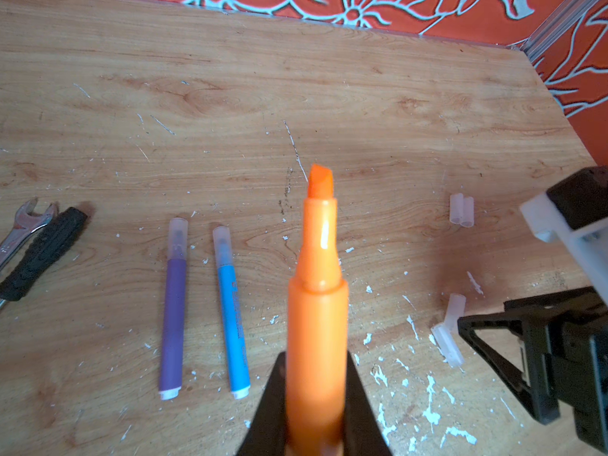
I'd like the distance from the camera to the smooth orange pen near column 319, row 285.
5.9 centimetres.
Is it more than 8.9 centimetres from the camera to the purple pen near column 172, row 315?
Yes.
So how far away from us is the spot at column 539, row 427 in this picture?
26.0 centimetres.
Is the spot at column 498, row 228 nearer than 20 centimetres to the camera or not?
No.
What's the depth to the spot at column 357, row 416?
6.9 centimetres.
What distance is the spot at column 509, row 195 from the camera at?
37.0 centimetres.
